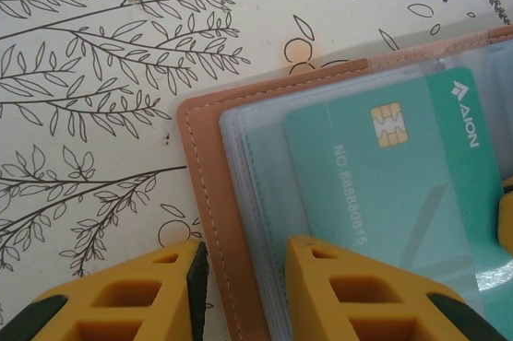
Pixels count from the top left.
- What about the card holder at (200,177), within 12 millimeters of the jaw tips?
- No
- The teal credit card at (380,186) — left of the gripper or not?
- No
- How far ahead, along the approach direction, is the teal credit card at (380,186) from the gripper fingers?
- About 1.2 centimeters
